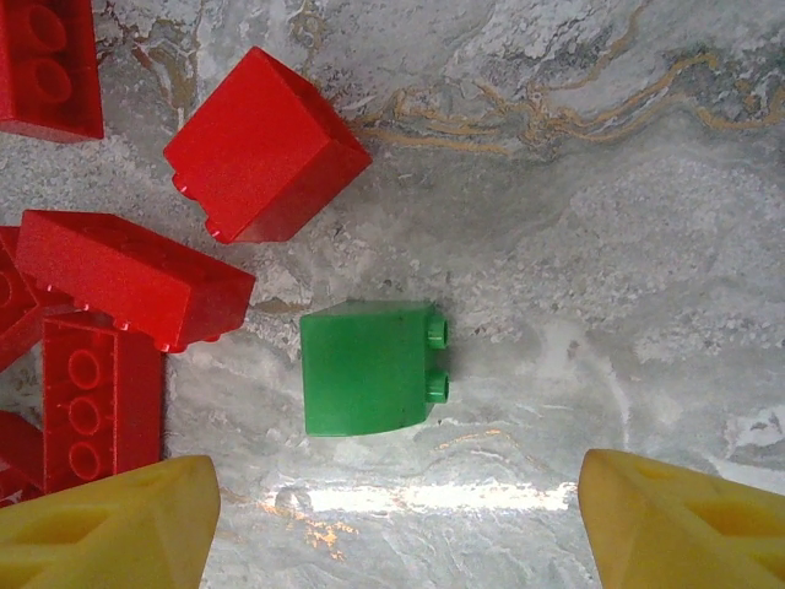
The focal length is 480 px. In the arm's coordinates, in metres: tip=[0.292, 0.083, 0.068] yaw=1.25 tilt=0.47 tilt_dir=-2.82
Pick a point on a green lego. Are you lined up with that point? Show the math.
Green lego: pixel (374, 379)
Going straight down, the gripper lands at: (444, 409)
Gap right in the image ≈ -0.015 m
Gap up in the image ≈ 0.012 m
Image right, in the arm's axes = (cos(yaw), sin(yaw)) = (cos(1.25), sin(1.25)) = (0.315, 0.949)
Image up, in the arm's axes = (-sin(yaw), cos(yaw)) = (-0.949, 0.315)
Move = gap right × image right + gap up × image up = -0.015 × (0.315, 0.949) + 0.012 × (-0.949, 0.315) = (-0.016, -0.010) m
New position = tip + move = (0.292, 0.083) + (-0.016, -0.010) = (0.276, 0.073) m
Length of the move = √((-0.016)² + (-0.010)²) = 0.019 m
Lined up (within 0.02 m)? 0.019 < 0.02, so yes
